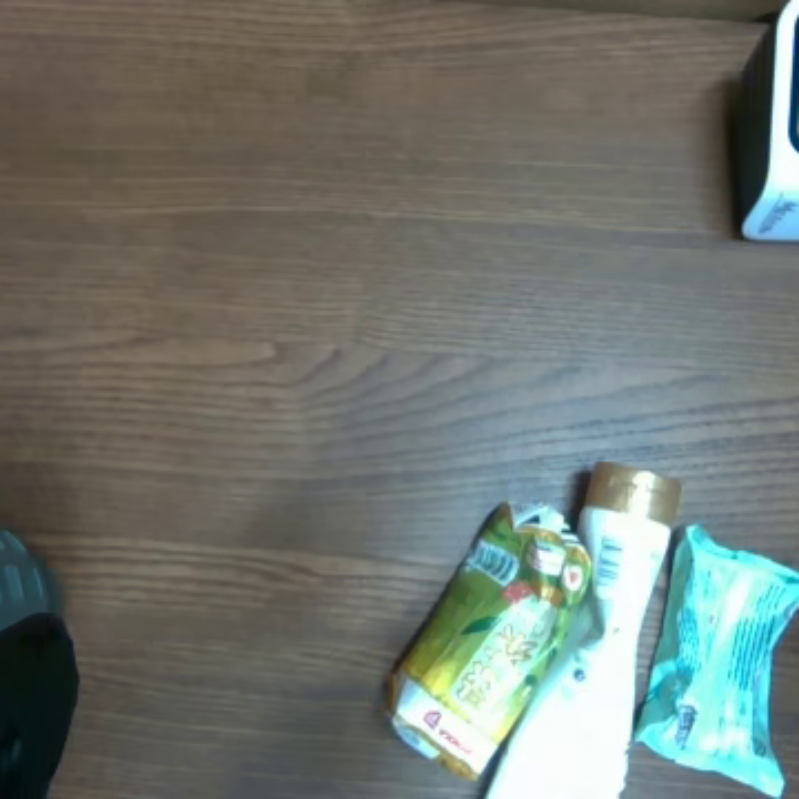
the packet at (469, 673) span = 13.6 centimeters
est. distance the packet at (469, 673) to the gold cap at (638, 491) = 12.6 centimeters
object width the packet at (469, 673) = 6.3 centimeters
